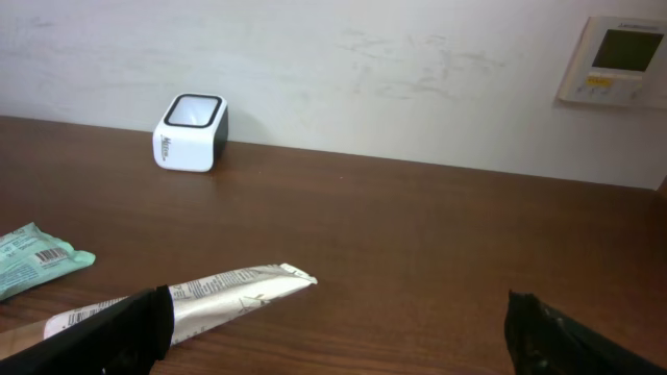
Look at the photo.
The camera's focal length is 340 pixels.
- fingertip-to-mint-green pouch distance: 0.333 m
